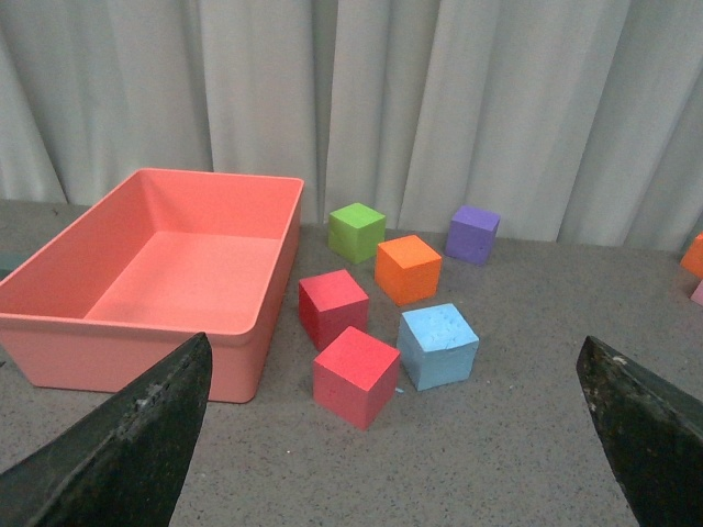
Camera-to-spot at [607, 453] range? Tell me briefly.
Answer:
That's 90 millimetres.
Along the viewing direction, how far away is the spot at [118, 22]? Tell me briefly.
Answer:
It's 580 millimetres away.
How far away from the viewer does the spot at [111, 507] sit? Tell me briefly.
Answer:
It's about 65 millimetres away.
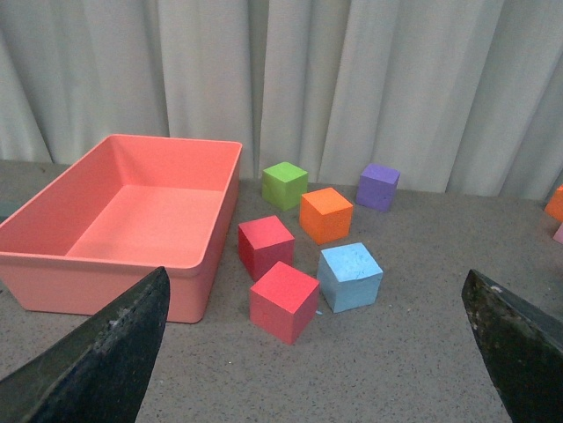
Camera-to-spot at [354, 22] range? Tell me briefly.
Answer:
That's 561 millimetres.
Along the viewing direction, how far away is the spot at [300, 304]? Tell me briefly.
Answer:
It's 383 millimetres away.
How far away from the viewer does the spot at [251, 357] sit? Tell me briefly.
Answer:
It's about 392 millimetres away.
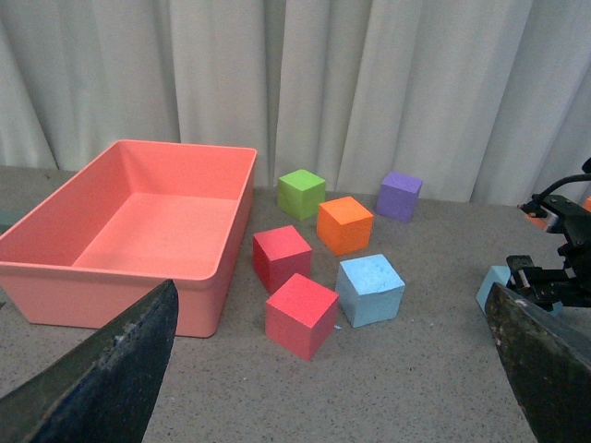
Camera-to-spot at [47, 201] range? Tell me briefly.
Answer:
That's 454 millimetres.
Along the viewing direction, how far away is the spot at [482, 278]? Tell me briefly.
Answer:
It's 541 millimetres away.
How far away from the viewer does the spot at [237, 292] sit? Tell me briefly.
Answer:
It's about 489 millimetres away.
